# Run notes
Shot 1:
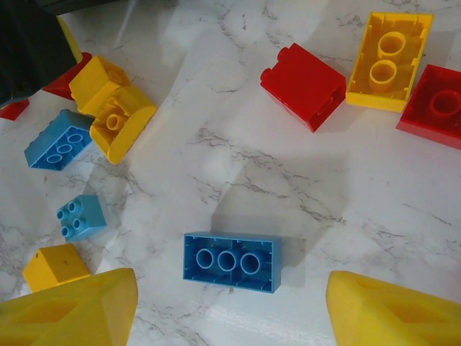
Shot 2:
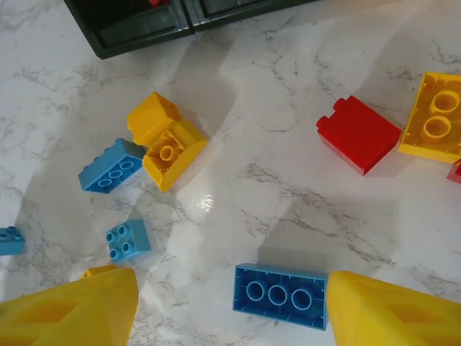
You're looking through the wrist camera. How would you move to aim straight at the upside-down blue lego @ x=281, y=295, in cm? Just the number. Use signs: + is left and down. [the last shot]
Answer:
[-3.4, 8.5]
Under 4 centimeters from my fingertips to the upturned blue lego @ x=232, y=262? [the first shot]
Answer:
no
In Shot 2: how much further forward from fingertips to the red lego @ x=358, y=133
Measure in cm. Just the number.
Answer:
10.2
